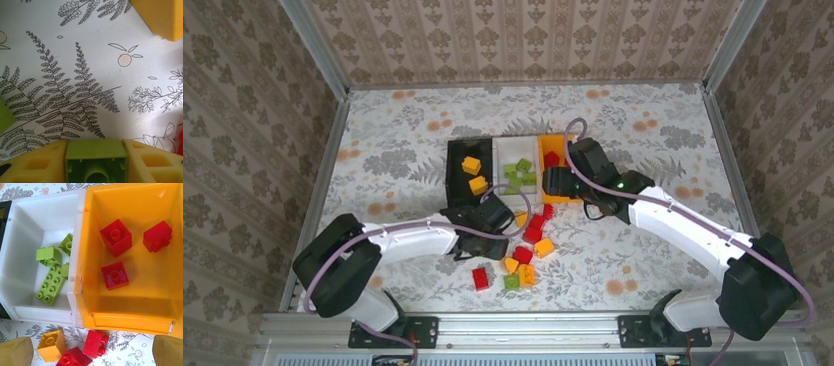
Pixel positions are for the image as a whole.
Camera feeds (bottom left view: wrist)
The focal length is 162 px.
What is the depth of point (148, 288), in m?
0.231
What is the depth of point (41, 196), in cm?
23.0
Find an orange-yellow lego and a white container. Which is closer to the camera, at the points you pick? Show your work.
Orange-yellow lego: at (51, 345), depth ≈ 23.3 cm
White container: at (36, 220), depth ≈ 27.3 cm
Comparison: 23.3 < 27.3
Closer to the camera: orange-yellow lego
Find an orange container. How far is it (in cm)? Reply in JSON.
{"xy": [139, 321], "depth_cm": 18.8}
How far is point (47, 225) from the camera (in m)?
0.285
